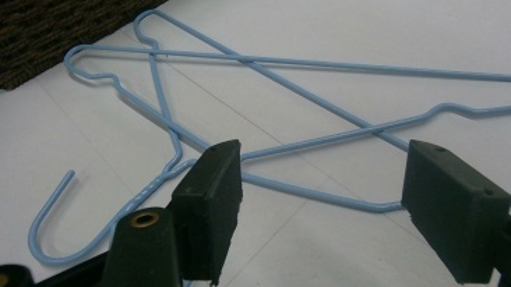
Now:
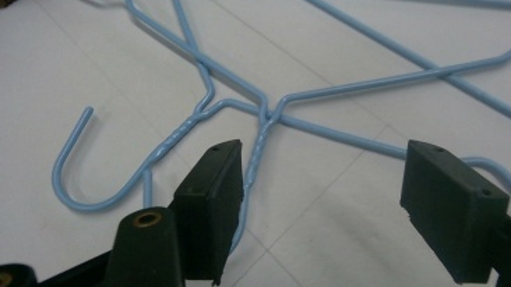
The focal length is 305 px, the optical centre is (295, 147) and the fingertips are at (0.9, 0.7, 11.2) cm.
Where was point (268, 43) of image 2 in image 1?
[231, 111]
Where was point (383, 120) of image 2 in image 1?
[325, 173]
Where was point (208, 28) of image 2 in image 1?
[182, 101]
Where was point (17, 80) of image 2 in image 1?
[12, 149]
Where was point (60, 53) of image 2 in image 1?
[53, 126]
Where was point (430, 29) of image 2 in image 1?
[366, 95]
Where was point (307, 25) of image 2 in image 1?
[264, 95]
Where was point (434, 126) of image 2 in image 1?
[369, 175]
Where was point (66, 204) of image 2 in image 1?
[38, 259]
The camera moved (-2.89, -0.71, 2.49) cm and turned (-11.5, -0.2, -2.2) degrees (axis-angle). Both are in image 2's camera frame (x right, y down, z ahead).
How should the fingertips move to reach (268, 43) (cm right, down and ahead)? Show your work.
In image 1: (231, 111)
Lens distortion: small
Without the rotation = (231, 111) rotated by (11.5, 0.2, 2.2) degrees = (232, 44)
Disparity in x = 232 - 268 = -36 px
Pixels from centre = 232 - 295 = -63 px
Depth = (focal length * move right - pixels from centre * move ahead) / disparity = (305 * (-2.89) - (-63) * 2.49) / (-36) = (-881.45 - (-156.87)) / (-36) = -724.58 / (-36) = 20.1 cm
Right of the camera = (x - centre x) * depth / focal length = (268 - 295) * 20.1 / 305 = -1.8 cm
Down from the camera = (y - centre y) * depth / focal length = (43 - 147) * 20.1 / 305 = -6.9 cm
From the fingertips = (right, down, depth) - fingertips = (-1.8, -6.9, 20.1) - (0.9, 0.7, 11.2) = (-2.7, -7.6, 8.9) cm
Is that point where the fingertips would close? no
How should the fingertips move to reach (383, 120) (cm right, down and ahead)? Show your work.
In image 1: (325, 173)
Lens distortion: small
Without the rotation = (325, 173) rotated by (11.5, 0.2, 2.2) degrees = (326, 113)
Disparity in x = 326 - 383 = -57 px
Pixels from centre = 326 - 295 = 31 px
Depth = (focal length * move right - pixels from centre * move ahead) / disparity = (305 * (-2.89) - 31 * 2.49) / (-57) = (-881.45 - 77.19) / (-57) = -958.64 / (-57) = 16.8 cm
Right of the camera = (x - centre x) * depth / focal length = (383 - 295) * 16.8 / 305 = 4.8 cm
Down from the camera = (y - centre y) * depth / focal length = (120 - 147) * 16.8 / 305 = -1.5 cm
From the fingertips = (right, down, depth) - fingertips = (4.8, -1.5, 16.8) - (0.9, 0.7, 11.2) = (3.9, -2.2, 5.6) cm
Is that point where the fingertips would close? no
